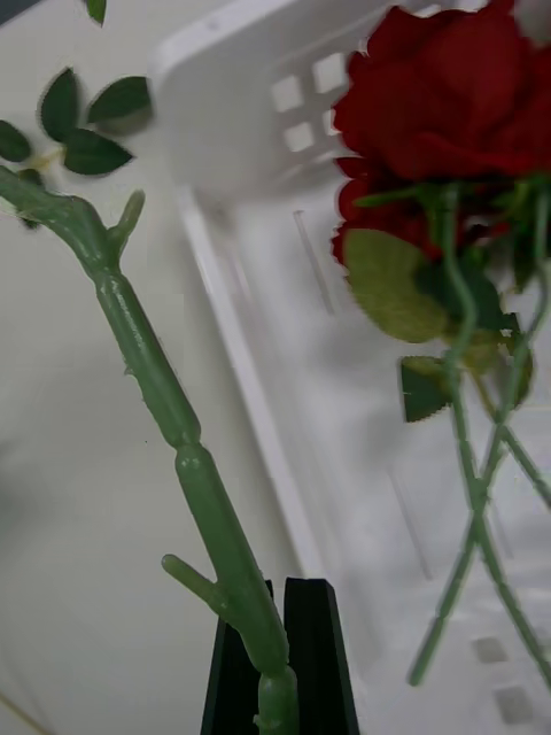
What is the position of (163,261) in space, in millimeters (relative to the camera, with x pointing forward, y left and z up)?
(334, 79, 80)

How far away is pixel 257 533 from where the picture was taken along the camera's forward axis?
0.31m

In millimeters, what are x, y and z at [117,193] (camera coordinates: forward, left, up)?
(344, 117, 135)

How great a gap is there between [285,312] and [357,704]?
232 millimetres

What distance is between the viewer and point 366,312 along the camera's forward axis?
23.0 cm

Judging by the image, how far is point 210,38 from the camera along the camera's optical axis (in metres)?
0.20

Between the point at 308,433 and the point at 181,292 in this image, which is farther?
the point at 181,292

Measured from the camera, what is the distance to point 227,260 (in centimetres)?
30.2

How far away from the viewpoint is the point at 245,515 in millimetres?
316

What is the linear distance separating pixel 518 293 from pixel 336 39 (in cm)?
16.7

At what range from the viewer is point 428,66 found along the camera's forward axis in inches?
7.00

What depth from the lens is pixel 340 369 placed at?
0.29 m

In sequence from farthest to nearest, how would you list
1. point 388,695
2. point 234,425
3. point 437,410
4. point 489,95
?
point 234,425, point 388,695, point 437,410, point 489,95

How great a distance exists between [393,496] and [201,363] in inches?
6.23

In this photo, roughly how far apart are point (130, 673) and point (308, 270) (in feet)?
1.05

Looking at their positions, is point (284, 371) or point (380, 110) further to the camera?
point (284, 371)

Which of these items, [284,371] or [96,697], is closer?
[284,371]

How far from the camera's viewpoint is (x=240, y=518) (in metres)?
0.32

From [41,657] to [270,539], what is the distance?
211mm

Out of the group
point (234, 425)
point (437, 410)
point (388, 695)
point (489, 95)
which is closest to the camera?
point (489, 95)

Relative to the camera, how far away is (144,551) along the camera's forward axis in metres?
0.33

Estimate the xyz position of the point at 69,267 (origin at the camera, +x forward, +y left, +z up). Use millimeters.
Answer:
(352, 157, 80)

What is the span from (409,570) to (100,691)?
9.89 inches
